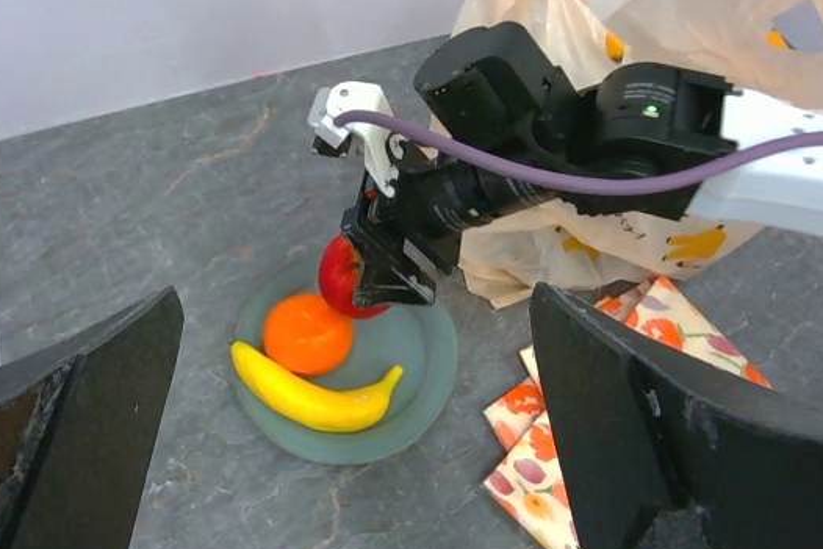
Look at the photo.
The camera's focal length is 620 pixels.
To line up the gripper with the orange located at (309, 338), which way, right or left, should the gripper be moved in the camera's view?
left
With a dark bar growing down from the image's top, would the apple stay uncovered longer than the banana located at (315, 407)?
no
